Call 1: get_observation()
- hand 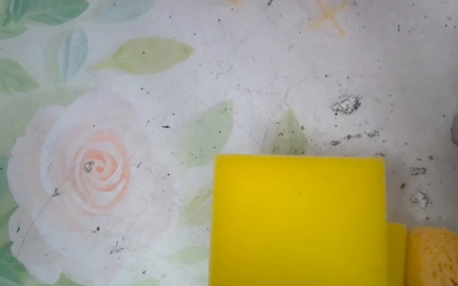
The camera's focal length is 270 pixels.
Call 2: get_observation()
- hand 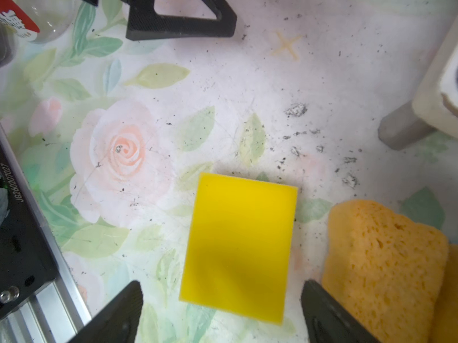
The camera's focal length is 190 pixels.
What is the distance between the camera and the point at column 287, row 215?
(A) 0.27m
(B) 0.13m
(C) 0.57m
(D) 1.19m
(B)
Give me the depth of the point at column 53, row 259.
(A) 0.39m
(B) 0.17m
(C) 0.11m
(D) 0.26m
(B)
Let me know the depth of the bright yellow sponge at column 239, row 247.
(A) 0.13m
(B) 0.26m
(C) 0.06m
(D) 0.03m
(A)
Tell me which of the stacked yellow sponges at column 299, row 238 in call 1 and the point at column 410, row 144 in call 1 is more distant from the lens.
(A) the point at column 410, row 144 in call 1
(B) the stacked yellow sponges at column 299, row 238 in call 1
(A)
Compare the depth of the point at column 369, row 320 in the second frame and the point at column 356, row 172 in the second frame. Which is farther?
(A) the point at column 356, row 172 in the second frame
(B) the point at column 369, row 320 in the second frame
(A)
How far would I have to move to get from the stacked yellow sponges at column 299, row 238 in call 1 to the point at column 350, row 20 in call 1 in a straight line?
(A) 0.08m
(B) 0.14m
(B)
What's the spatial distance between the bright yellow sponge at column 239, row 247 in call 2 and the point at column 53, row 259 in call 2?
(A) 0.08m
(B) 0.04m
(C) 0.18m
(C)
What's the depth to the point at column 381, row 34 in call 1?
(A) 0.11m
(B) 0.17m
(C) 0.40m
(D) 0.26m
(B)
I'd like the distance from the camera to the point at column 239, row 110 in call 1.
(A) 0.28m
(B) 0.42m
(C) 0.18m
(C)
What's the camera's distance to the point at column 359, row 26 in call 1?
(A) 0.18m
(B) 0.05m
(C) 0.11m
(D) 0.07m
(A)
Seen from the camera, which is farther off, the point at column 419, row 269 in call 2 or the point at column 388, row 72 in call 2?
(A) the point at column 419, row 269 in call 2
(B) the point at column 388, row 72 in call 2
(B)
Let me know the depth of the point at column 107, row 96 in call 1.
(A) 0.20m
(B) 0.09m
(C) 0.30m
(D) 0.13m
(A)
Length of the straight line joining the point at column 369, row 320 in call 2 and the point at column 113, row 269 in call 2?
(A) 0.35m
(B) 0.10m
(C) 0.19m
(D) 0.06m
(C)
